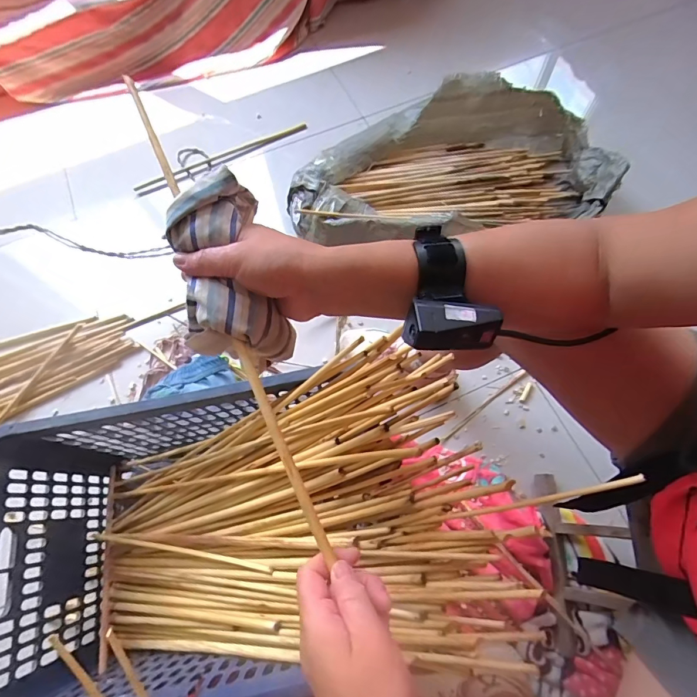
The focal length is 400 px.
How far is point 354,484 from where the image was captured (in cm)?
46.3

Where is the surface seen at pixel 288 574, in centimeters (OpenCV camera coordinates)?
(-7.1, 27.0, 47.8)

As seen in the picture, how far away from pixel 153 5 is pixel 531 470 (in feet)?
4.988

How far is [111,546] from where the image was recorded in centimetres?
64.2

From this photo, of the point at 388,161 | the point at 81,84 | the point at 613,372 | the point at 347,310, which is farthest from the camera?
the point at 81,84

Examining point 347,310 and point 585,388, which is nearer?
point 347,310

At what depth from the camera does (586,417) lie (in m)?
0.442

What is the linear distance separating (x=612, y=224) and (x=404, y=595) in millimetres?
384

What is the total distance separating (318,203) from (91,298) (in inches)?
29.64

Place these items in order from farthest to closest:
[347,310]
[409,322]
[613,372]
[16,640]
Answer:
[16,640]
[613,372]
[347,310]
[409,322]

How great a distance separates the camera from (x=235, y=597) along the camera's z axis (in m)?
0.510

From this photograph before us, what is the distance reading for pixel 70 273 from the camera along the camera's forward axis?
108.0 centimetres

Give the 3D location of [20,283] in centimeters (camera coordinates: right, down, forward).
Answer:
(-86.2, -17.2, 104.8)

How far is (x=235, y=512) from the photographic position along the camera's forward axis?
531mm

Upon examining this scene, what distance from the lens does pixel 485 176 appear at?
0.946m

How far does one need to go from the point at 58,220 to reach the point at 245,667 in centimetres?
117.7

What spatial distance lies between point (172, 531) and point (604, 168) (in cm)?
109.1

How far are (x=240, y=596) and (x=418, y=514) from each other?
0.266m

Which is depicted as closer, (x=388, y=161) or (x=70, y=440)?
(x=70, y=440)

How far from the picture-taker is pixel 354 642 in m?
0.241

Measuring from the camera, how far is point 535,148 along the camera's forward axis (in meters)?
1.040

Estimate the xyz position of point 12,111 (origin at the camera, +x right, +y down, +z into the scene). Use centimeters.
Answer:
(-98.2, -69.4, 116.5)
